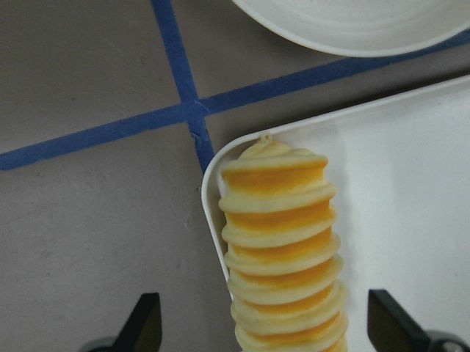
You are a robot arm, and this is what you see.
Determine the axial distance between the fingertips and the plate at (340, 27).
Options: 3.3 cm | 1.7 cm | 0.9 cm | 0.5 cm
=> 3.3 cm
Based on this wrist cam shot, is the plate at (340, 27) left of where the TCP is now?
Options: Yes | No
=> No
